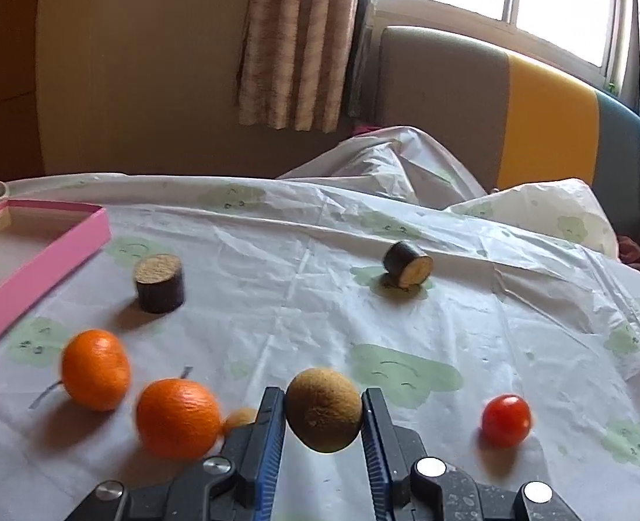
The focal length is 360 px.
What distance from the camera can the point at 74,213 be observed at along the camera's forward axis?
11.02 inches

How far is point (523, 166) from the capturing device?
946 millimetres

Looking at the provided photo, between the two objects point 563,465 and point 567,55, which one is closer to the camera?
point 563,465

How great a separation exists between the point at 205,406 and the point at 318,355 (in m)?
0.089

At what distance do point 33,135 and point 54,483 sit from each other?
1765 mm

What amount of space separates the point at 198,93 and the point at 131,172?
43.8 centimetres

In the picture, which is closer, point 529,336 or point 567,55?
point 529,336

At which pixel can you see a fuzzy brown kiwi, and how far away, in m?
(324, 417), 0.102 m

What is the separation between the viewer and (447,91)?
90.0 cm

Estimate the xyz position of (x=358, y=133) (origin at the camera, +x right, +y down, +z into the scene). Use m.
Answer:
(0.091, -0.308, 0.827)

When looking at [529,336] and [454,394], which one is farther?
[529,336]

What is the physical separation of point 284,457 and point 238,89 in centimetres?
120.0

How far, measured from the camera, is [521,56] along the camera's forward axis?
87.1 centimetres

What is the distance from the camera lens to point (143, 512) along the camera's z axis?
0.189 ft

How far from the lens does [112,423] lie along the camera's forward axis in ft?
0.468

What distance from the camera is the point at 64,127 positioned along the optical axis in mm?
1220

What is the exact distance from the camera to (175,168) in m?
1.274

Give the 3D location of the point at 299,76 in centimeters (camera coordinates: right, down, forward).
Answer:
(-5.8, -53.3, 94.1)
